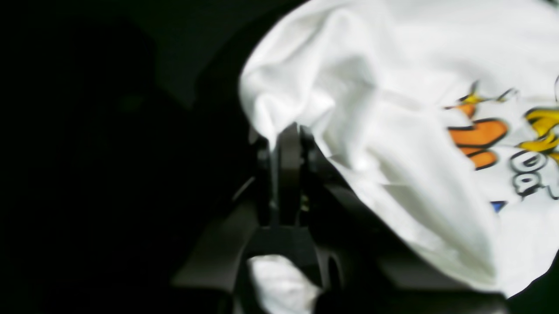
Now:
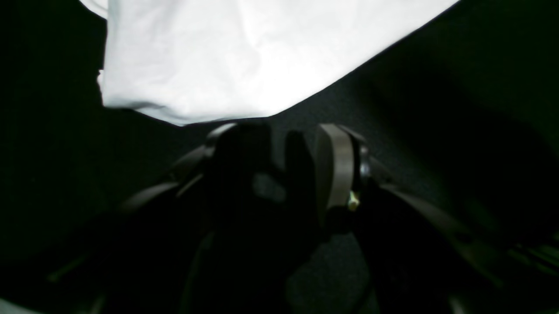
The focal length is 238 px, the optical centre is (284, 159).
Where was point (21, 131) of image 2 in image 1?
out of view
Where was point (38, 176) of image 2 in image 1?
out of view
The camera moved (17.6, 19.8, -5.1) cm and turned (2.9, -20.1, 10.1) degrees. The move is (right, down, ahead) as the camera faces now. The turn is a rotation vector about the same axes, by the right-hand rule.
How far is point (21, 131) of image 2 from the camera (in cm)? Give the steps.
In image 1: out of view, so can't triangulate
Depth ≈ 22.7 cm
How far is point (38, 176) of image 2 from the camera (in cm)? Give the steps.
In image 1: out of view, so can't triangulate
Depth ≈ 22.3 cm
